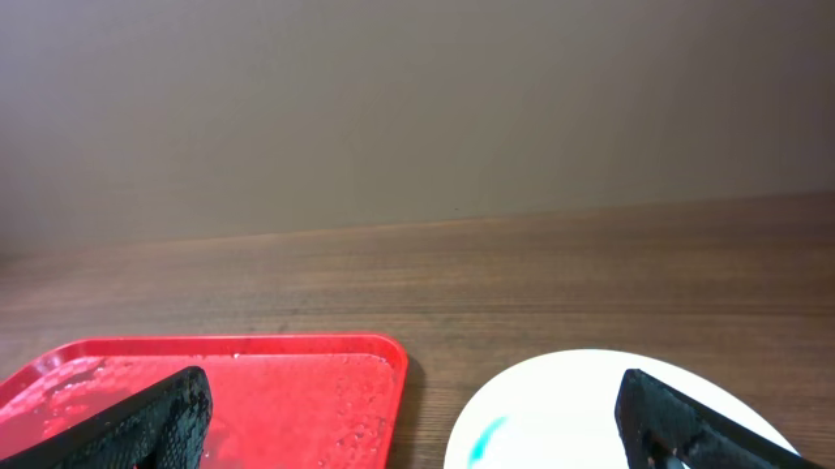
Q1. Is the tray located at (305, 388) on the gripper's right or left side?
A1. Left.

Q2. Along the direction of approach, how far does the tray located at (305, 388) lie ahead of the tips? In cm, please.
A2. 20.3 cm.

